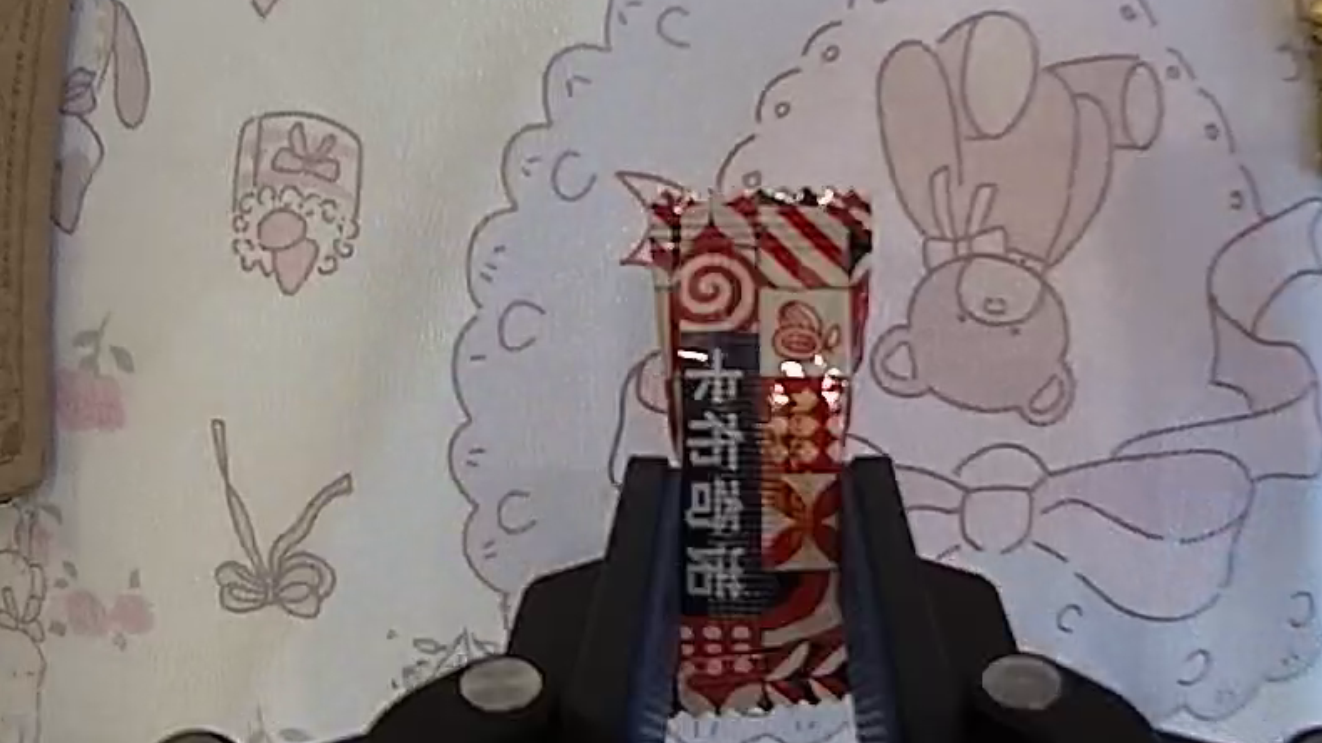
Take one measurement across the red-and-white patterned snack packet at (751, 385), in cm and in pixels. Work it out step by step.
Physical size: about 6.5 cm
Edge pixels: (745, 713), (756, 189)
Apparent size = sqrt((756 - 745)^2 + (713 - 189)^2) = 524 px
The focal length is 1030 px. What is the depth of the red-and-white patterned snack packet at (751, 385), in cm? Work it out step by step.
Distance = focal length * physical size / apparent size = 1030 * 6.5 / 524 = 12.8 cm
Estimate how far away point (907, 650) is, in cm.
8.3
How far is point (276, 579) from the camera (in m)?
0.208
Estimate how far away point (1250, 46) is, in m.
0.225
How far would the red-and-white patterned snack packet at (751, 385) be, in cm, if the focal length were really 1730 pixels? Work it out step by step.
Distance = focal length * physical size / apparent size = 1730 * 6.5 / 524 = 21.5 cm
